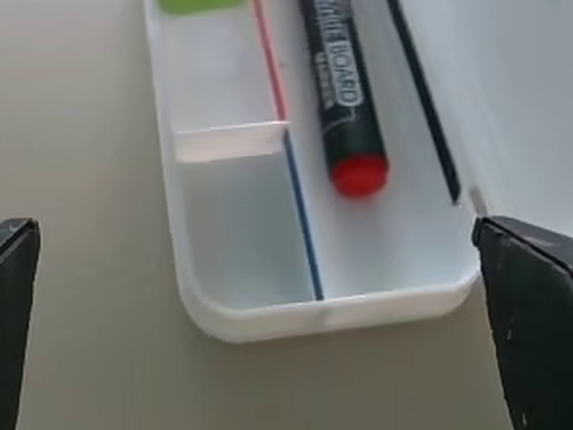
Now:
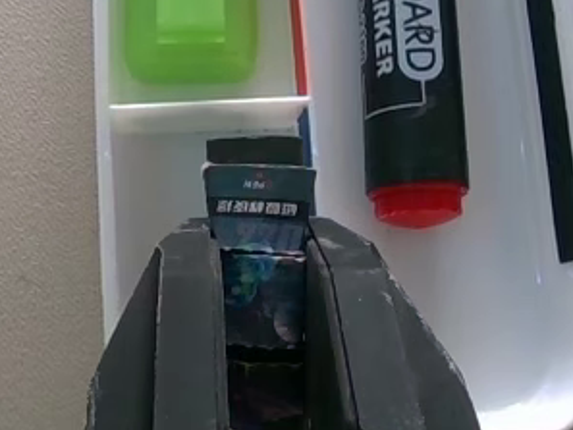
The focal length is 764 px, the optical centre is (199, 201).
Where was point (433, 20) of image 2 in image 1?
[353, 76]
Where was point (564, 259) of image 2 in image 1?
[454, 200]
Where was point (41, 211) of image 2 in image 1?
[130, 210]
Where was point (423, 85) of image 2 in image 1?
[352, 109]
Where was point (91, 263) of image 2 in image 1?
[164, 237]
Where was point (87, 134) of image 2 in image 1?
[156, 166]
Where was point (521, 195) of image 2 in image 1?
[423, 171]
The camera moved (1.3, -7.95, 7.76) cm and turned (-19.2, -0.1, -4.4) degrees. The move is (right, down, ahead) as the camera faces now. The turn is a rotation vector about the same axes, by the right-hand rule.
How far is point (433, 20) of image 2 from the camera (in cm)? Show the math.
Match in image 1: (353, 76)
Lens distortion: small
Without the rotation = (353, 76) rotated by (19.2, 0.1, 4.4) degrees = (394, -199)
Shift in y = -199 - 20 = -219 px
Pixels from centre = -199 - 201 = -400 px
Depth = (focal length · move down - pixels from centre · move ahead) / shift = (764 · (-7.95) - (-400) · 7.76) / (-219) = (-6073.8 - (-3104)) / (-219) = -2969.8 / (-219) = 13.6 cm
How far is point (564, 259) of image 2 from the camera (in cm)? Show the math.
Match in image 1: (454, 200)
Lens distortion: small
Without the rotation = (454, 200) rotated by (19.2, 0.1, 4.4) degrees = (479, -44)
Shift in y = -44 - 259 = -303 px
Pixels from centre = -44 - 201 = -245 px
Depth = (focal length · move down - pixels from centre · move ahead) / shift = (764 · (-7.95) - (-245) · 7.76) / (-303) = (-6073.8 - (-1901.2)) / (-303) = -4172.6 / (-303) = 13.8 cm
